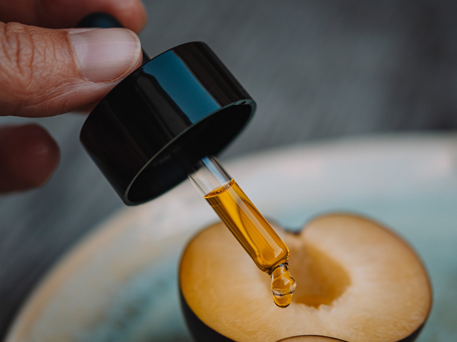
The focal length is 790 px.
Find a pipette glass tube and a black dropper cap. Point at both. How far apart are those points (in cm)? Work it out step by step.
Pipette glass tube: pixel (246, 226), depth ≈ 12.2 cm
Black dropper cap: pixel (164, 118), depth ≈ 11.4 cm
Gap in the image plane ≈ 1.9 cm
Depth gap = 12.2 − 11.4 = 0.8 cm
Distance = √(gap in the image plane² + depth gap²) = √(1.9² + 0.8²) = 2.1 cm
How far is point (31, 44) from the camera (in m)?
0.117
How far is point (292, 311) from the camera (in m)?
0.121
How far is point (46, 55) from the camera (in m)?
0.118
